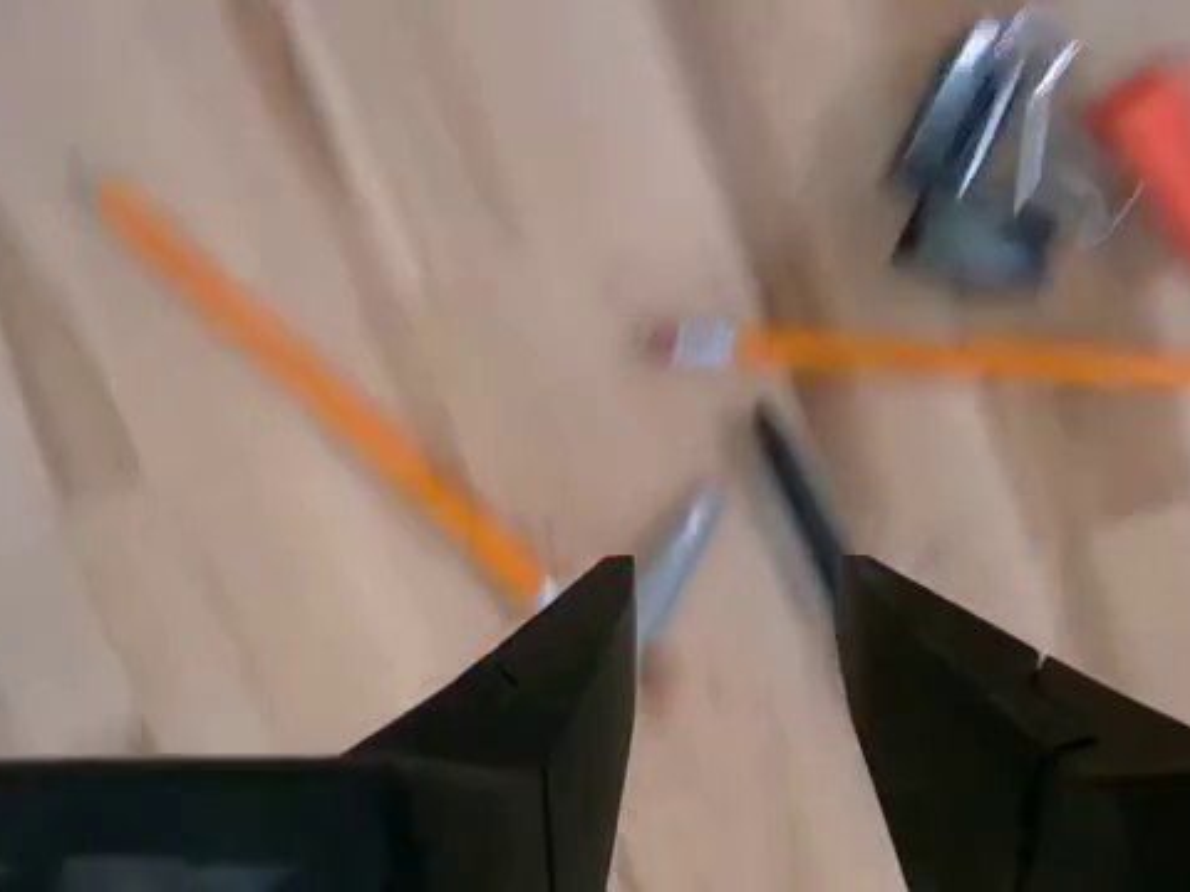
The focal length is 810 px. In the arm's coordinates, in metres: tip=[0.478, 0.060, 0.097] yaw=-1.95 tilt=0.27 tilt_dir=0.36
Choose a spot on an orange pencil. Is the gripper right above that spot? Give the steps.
Orange pencil: at (251, 325)
Where the gripper would land: (787, 462)
Error right in the picture ≈ -0.146 m
Error up in the picture ≈ 0.033 m
Picture right, in the arm's axes = (cos(yaw), sin(yaw)) = (cos(-1.95), sin(-1.95)) = (-0.370, -0.929)
Picture up, in the arm's axes = (-sin(yaw), cos(yaw)) = (0.929, -0.370)
Move = error right × picture right + error up × picture up = -0.146 × (-0.370, -0.929) + 0.033 × (0.929, -0.370) = (0.085, 0.123) m
Target = tip + move = (0.478, 0.060) + (0.085, 0.123) = (0.563, 0.183) m
Distance to move = √(0.085² + 0.123²) = 0.150 m
Lined up (within 0.02 m)? 0.150 ≥ 0.02, so no
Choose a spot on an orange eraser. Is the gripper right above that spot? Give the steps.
Orange eraser: at (1161, 127)
Where the gripper would land: (787, 462)
Error right in the picture ≈ 0.080 m
Error up in the picture ≈ 0.078 m
Picture right, in the arm's axes = (cos(yaw), sin(yaw)) = (cos(-1.95), sin(-1.95)) = (-0.370, -0.929)
Picture up, in the arm's axes = (-sin(yaw), cos(yaw)) = (0.929, -0.370)
Move = error right × picture right + error up × picture up = 0.080 × (-0.370, -0.929) + 0.078 × (0.929, -0.370) = (0.043, -0.103) m
Target = tip + move = (0.478, 0.060) + (0.043, -0.103) = (0.521, -0.043) m
Distance to move = √(0.043² + (-0.103)²) = 0.112 m
Lined up (within 0.02 m)? 0.112 ≥ 0.02, so no
